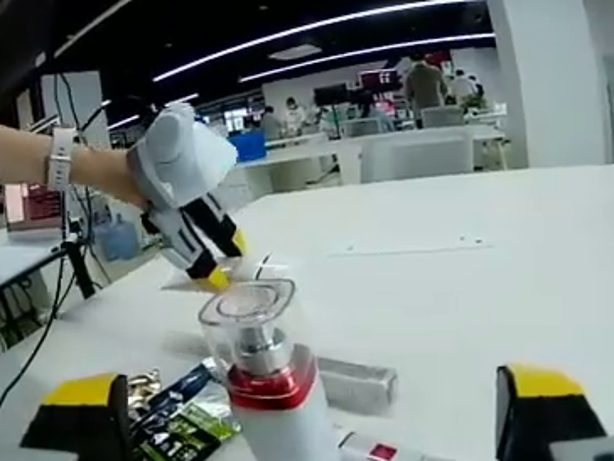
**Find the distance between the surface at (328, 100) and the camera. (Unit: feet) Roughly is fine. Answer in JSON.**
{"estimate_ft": 16}

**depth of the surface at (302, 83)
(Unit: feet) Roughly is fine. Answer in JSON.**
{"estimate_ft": 17}

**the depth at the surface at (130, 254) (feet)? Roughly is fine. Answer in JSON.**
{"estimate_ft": 11}

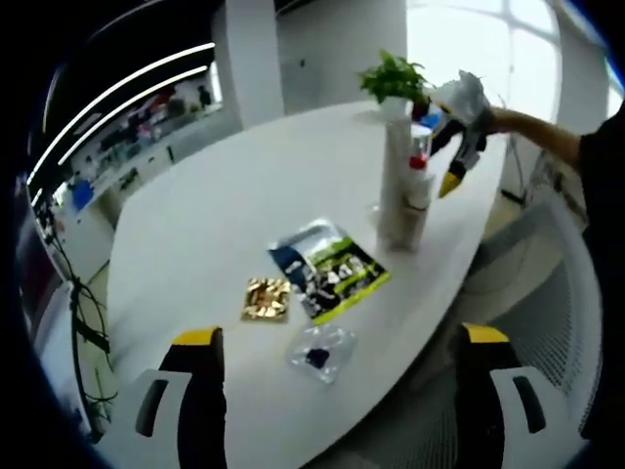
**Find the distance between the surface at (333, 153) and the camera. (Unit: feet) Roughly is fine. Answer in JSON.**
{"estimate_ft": 2}

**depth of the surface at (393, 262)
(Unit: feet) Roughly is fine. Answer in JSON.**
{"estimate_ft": 1}

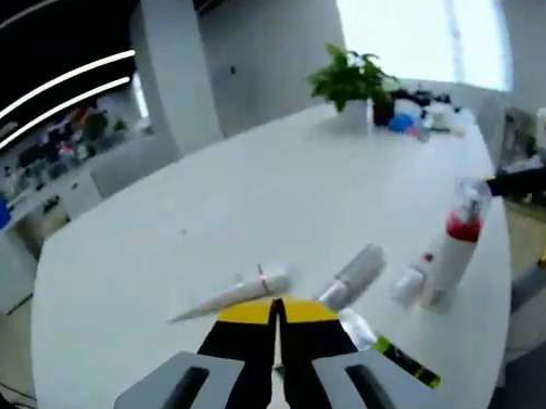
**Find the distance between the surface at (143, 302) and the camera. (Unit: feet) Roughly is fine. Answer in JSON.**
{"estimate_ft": 1}

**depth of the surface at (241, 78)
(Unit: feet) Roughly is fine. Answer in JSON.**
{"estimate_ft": 9}

